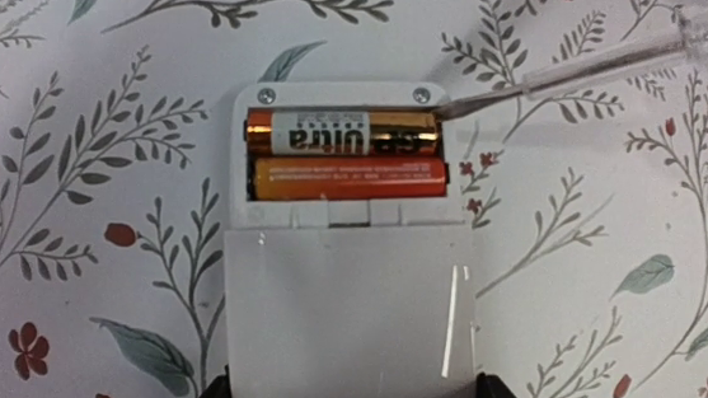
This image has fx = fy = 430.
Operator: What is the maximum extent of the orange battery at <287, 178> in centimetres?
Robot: ~4.3 centimeters
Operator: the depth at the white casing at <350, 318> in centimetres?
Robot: ~8.6 centimeters
